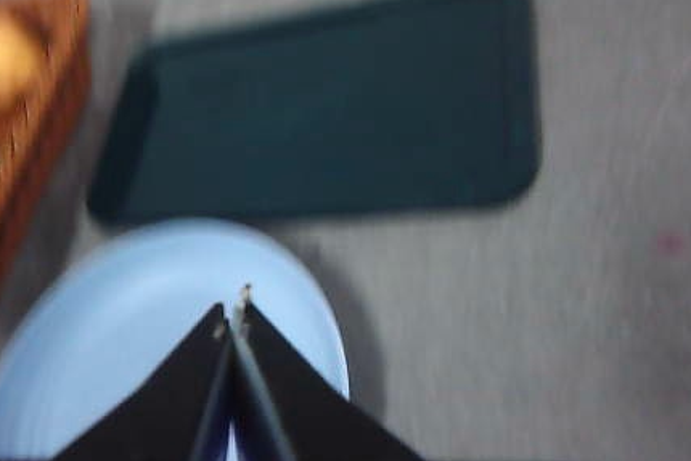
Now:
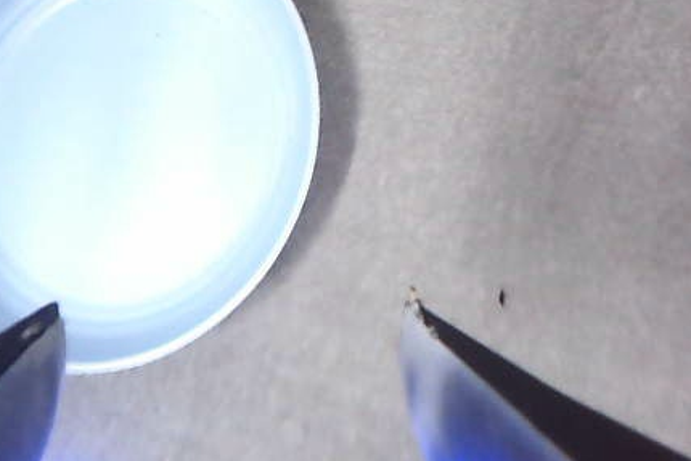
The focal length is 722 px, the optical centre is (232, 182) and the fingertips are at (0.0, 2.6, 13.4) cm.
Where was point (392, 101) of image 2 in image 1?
[413, 360]
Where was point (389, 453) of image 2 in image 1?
out of view
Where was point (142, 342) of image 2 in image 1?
out of view
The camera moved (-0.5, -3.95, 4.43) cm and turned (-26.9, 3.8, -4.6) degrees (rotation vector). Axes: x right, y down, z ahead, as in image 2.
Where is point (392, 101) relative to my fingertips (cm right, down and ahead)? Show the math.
Same point in image 1: (413, 360)
Lens distortion: small
With the camera's turn undone = (413, 360) rotated by (26.9, -3.8, 4.6) degrees = (360, 27)
Disparity in y = 27 - 101 = -74 px
Pixels from centre = 27 - 182 = -155 px
Depth = (focal length * move down - pixels from centre * move ahead) / disparity = (722 * (-3.95) - (-155) * 4.43) / (-74) = (-2851.9 - (-686.65)) / (-74) = -2165.25 / (-74) = 29.3 cm
Right of the camera = (x - centre x) * depth / focal length = (392 - 232) * 29.3 / 722 = 6.5 cm
Down from the camera = (y - centre y) * depth / focal length = (101 - 182) * 29.3 / 722 = -3.3 cm
Offset = (right, down, depth) - fingertips = (6.5, -3.3, 29.3) - (0.0, 2.6, 13.4) = (6.5, -5.9, 15.9) cm
Would closing now pinch that exact spot? no
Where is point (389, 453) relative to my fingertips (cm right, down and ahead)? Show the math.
Same point in image 1: out of view, so can't triangulate
Depth by eye: about 27.1 cm
Right of the camera = (x - centre x) * depth / focal length = (389 - 232) * 27.1 / 722 = 5.9 cm
Down from the camera = (y - centre y) * depth / focal length = (453 - 182) * 27.1 / 722 = 10.2 cm
Offset = (right, down, depth) - fingertips = (5.9, 10.2, 27.1) - (0.0, 2.6, 13.4) = (5.9, 7.6, 13.7) cm
Would closing now pinch that exact spot? no
